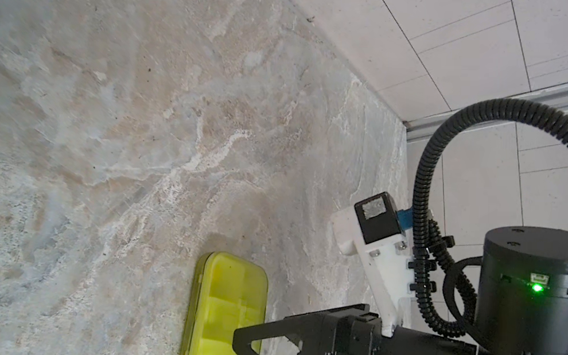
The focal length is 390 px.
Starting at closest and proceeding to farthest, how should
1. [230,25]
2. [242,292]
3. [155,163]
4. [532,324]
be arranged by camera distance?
[532,324] → [155,163] → [242,292] → [230,25]

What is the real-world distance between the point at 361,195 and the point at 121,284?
1.229 feet

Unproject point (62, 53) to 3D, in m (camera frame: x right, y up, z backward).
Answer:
(-0.129, 0.066, -0.223)

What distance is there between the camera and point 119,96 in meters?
0.249

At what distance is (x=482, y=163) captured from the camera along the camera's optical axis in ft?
2.316

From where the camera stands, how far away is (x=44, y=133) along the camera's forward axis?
0.679ft

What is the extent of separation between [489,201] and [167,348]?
24.43 inches

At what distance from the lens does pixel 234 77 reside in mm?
348

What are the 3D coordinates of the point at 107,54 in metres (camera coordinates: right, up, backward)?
(-0.114, 0.072, -0.247)

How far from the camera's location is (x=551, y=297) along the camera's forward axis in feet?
0.624

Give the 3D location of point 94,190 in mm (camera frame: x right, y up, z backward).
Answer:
(-114, -8, -225)

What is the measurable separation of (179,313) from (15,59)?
0.175 m

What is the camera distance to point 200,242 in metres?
0.287

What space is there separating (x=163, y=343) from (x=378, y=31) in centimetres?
44.9

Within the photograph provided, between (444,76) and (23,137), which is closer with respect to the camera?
(23,137)

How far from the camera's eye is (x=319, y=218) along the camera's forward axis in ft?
1.439

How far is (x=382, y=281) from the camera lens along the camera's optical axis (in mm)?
267

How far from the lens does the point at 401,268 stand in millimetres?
270

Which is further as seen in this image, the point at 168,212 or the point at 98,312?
the point at 168,212

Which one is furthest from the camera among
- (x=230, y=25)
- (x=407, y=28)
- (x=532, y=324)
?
(x=407, y=28)

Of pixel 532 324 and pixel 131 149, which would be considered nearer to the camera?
pixel 532 324

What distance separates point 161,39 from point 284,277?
221 mm

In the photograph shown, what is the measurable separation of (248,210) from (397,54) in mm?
359
